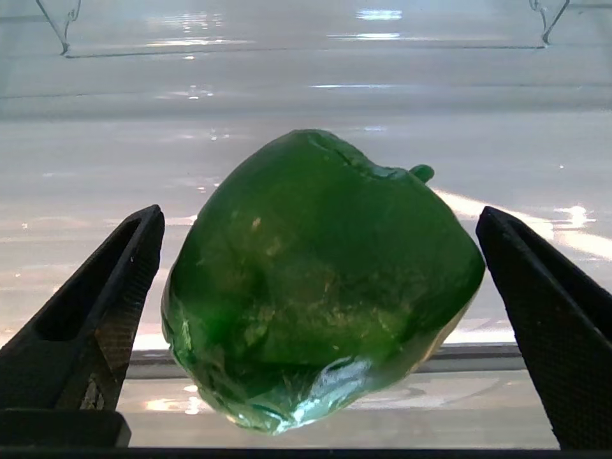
How much extra depth does the surface at (384, 132) have over the surface at (353, 315)?
A: 20.4cm
B: 12.1cm
Answer: B
How much extra depth does the surface at (499, 247) have over the surface at (60, 330)?
A: 0.9cm
B: 3.2cm
C: 0.5cm
D: 1.7cm
Answer: B
Could you work out the distance between the surface at (308, 316) and the surface at (519, 236)?
A: 5.9cm
B: 12.5cm
Answer: A
Estimate depth: the surface at (308, 316).
A: 2.7cm
B: 8.9cm
C: 16.1cm
D: 4.9cm
Answer: B
Give me the direct distance from the surface at (353, 315) to the surface at (384, 132).
A: 4.3cm
B: 14.2cm
C: 7.8cm
Answer: B
The surface at (519, 236) vs the surface at (564, 411): is the first one farther from the camera?
A: No
B: Yes
Answer: B
